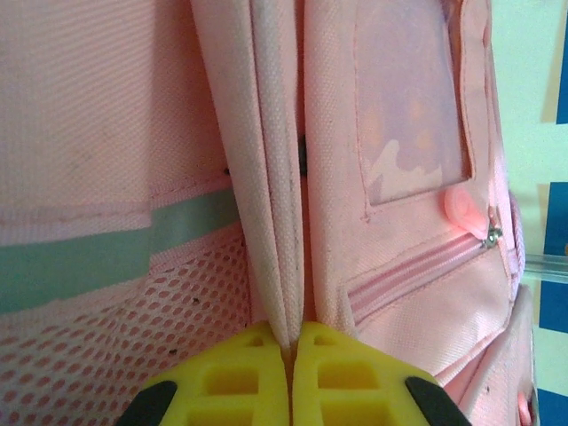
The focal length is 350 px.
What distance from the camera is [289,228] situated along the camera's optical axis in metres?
0.082

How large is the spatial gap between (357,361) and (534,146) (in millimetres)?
531

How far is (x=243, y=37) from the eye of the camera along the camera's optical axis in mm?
74

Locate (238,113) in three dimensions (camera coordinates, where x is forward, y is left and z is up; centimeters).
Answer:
(7.7, 1.0, 2.2)

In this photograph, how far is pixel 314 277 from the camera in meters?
0.098

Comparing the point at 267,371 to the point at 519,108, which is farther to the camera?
the point at 519,108

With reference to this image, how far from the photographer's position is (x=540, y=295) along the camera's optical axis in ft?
2.291

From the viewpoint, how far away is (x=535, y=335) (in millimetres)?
669

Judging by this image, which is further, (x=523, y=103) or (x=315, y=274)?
(x=523, y=103)

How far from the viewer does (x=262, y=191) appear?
0.079m

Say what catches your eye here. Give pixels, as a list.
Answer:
- student bag (404, 293)

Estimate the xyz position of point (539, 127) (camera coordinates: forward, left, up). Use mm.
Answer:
(443, -327, 109)

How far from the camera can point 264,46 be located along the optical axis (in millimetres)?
76

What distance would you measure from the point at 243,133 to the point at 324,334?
5.0 centimetres

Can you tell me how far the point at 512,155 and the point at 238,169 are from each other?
1.785ft

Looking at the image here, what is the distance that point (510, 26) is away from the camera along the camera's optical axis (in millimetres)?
349

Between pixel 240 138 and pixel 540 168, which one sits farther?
pixel 540 168

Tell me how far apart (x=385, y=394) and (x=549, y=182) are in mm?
604
